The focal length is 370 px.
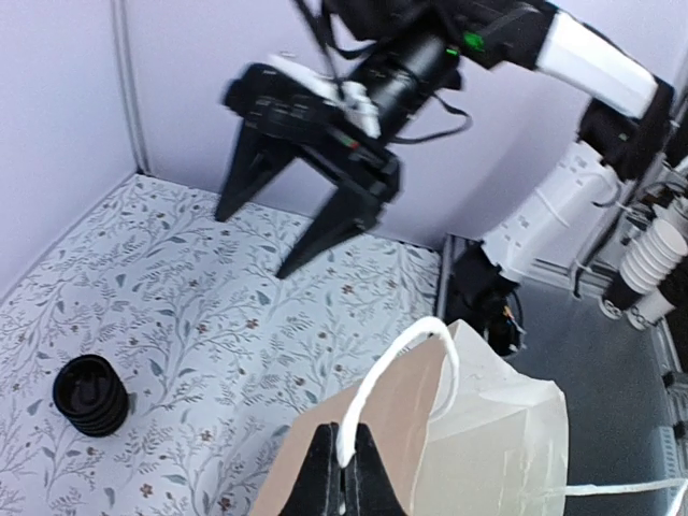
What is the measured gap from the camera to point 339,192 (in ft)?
0.680

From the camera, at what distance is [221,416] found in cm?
41.3

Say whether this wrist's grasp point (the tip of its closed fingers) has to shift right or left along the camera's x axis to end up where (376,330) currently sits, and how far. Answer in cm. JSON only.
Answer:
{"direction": "right", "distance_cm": 5.3}

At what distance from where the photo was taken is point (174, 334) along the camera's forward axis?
485 millimetres

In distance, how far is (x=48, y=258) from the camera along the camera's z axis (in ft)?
1.789

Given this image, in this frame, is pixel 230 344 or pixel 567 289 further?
pixel 567 289

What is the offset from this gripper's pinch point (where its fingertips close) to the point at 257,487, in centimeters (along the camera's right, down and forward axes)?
(-9.6, 21.7, 26.1)

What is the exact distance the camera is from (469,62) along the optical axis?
1.644 feet

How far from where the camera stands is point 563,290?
63.9 cm

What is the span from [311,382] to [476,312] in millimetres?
241

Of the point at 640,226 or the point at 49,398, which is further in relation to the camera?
the point at 640,226

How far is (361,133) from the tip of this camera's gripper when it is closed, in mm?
162

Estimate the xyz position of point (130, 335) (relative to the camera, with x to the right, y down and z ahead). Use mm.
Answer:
(-309, 122, 470)

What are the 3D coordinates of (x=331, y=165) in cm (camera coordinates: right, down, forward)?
(-0.5, -5.0, 20.7)

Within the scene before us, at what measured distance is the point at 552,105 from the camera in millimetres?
505

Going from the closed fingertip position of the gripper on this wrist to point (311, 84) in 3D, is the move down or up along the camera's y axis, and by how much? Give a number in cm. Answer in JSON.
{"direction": "up", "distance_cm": 12.5}

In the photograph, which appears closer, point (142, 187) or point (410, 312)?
point (410, 312)

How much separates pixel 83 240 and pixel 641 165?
35.04 inches

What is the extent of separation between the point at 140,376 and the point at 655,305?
894 mm

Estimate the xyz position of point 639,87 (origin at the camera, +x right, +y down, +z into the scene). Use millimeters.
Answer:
(300, -166, 257)

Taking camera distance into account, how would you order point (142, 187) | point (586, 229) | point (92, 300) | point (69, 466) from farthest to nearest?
point (142, 187) → point (586, 229) → point (92, 300) → point (69, 466)

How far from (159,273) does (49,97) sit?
40.0cm

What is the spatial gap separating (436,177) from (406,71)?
1.484 feet

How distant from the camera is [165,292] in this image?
1.760 feet

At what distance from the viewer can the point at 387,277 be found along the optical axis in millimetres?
615

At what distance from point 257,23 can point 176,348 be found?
53.9 cm

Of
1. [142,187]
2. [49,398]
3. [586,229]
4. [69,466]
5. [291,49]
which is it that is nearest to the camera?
[69,466]
